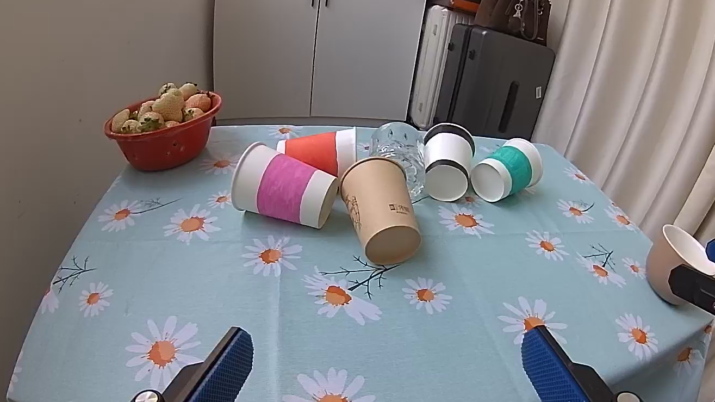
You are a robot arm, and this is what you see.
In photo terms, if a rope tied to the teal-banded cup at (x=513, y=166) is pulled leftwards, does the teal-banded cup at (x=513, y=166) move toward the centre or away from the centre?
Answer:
toward the centre
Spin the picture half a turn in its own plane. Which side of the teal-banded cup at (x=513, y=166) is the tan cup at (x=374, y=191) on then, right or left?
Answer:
right
